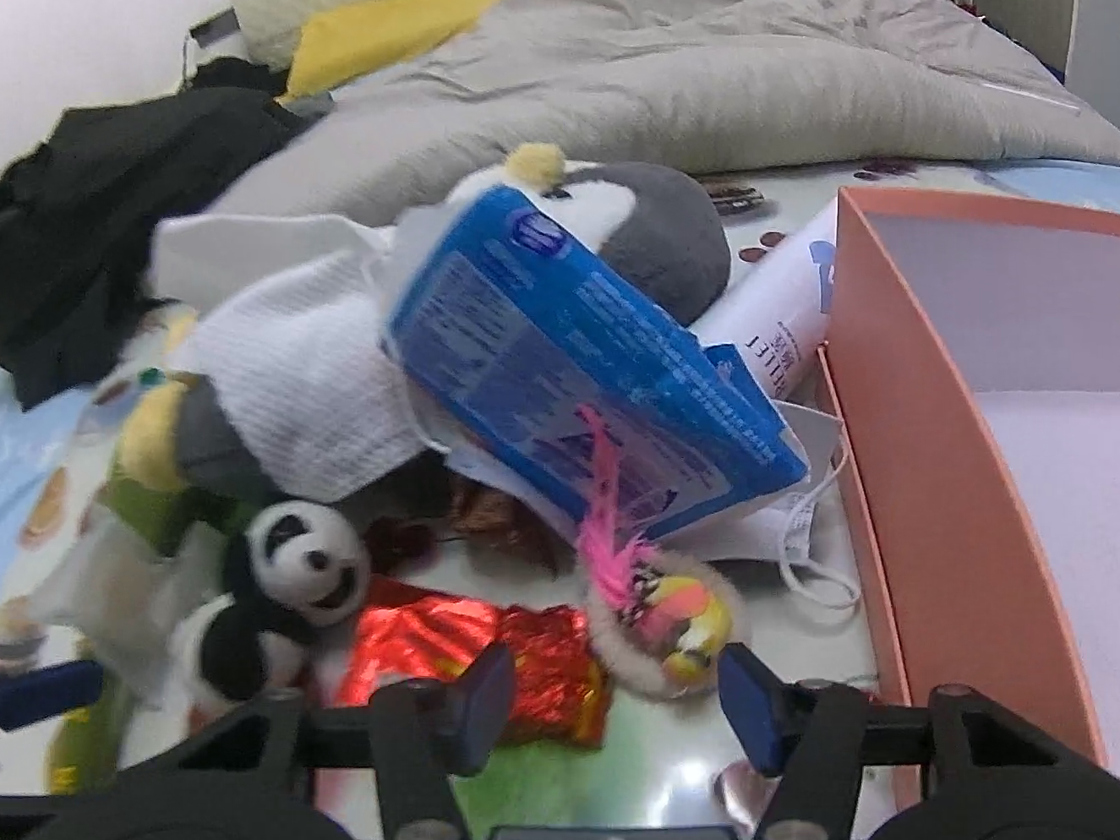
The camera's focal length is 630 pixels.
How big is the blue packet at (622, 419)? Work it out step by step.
Real size ~ 13.9 cm
Endpoints: (424, 257), (732, 509)
Apparent size = sqrt((732 - 424)**2 + (509 - 257)**2) = 398 px
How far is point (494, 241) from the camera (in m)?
0.178
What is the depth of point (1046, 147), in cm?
49.6
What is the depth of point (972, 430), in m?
0.140
